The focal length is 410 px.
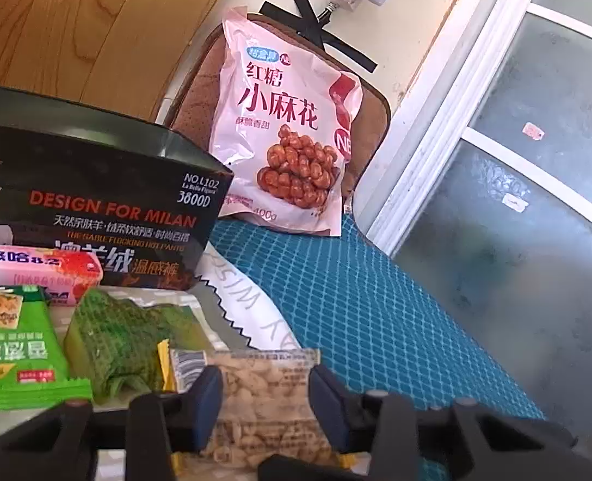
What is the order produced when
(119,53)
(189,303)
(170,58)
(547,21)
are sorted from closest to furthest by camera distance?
1. (189,303)
2. (119,53)
3. (170,58)
4. (547,21)

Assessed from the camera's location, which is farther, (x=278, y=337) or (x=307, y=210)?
(x=307, y=210)

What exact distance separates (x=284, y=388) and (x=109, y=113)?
0.246m

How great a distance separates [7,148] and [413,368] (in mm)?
324

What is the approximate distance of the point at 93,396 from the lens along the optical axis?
0.463ft

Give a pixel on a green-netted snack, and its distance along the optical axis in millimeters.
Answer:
[121,342], 167 millimeters

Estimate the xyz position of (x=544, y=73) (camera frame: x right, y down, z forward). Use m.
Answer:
(0.395, -0.274, 0.518)

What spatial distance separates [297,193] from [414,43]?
0.398 metres

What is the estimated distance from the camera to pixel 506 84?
56.5 centimetres

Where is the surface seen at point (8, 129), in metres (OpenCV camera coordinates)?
(-0.133, -0.056, 0.150)

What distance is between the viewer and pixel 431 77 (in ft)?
2.104

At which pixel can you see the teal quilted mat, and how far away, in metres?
(371, 315), 0.362 metres

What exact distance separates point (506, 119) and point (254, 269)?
1.616 ft

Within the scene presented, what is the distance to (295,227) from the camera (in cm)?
45.1

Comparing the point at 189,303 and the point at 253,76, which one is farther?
the point at 253,76

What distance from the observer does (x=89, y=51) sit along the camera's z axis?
338 millimetres

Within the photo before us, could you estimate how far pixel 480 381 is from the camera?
366 millimetres

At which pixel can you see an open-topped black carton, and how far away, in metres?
[55,168], 0.173 metres

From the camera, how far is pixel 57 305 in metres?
0.180

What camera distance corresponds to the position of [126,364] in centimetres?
15.9

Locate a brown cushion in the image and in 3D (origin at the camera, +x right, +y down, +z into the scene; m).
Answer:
(191, 103), at (-0.116, -0.159, 0.435)
